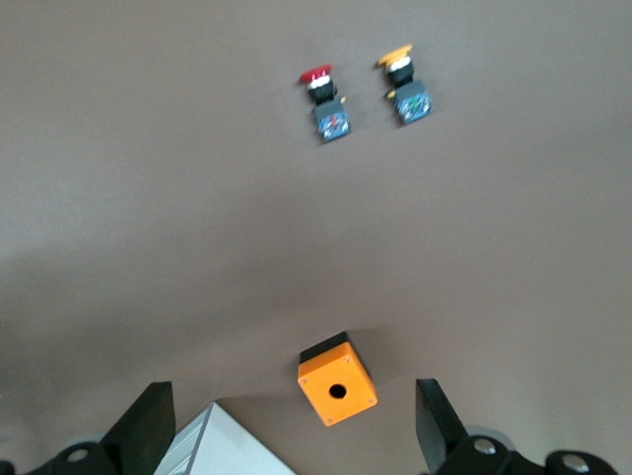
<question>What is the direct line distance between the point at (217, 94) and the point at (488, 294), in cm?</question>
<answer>Roughly 42.2 centimetres.</answer>
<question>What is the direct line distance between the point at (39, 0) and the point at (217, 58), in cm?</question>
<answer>Roughly 20.2 centimetres.</answer>
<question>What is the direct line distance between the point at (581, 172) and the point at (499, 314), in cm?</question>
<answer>Roughly 20.6 centimetres.</answer>
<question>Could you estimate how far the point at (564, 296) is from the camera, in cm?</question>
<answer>Somewhere near 53.6 centimetres.</answer>
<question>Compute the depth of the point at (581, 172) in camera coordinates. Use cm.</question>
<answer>Around 49.6 centimetres.</answer>
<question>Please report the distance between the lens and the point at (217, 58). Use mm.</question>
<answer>I'd estimate 469 millimetres.</answer>
